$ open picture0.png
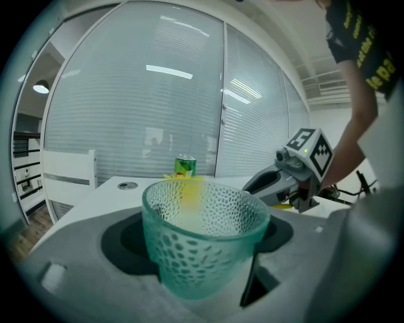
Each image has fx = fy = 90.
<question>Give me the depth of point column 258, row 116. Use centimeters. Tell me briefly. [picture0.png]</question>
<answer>The camera is 70.4 cm from point column 258, row 116.</answer>
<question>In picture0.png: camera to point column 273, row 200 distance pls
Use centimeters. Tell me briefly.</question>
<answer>Roughly 13.1 cm.</answer>
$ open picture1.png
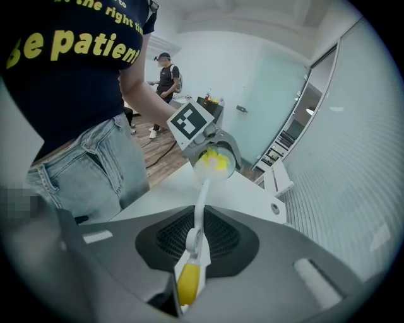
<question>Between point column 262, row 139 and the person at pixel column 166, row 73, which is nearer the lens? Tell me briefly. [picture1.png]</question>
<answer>I'd say the person at pixel column 166, row 73.</answer>
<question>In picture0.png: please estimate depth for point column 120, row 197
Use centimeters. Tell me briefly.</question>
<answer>18.9 cm or so.</answer>
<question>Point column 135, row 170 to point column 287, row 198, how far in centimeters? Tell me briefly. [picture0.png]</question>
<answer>Somewhere around 54.9 cm.</answer>
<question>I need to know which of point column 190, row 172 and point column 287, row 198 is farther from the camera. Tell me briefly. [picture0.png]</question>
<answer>It's point column 190, row 172.</answer>
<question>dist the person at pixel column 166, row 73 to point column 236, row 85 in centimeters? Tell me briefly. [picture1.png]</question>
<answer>My estimate is 127.9 cm.</answer>
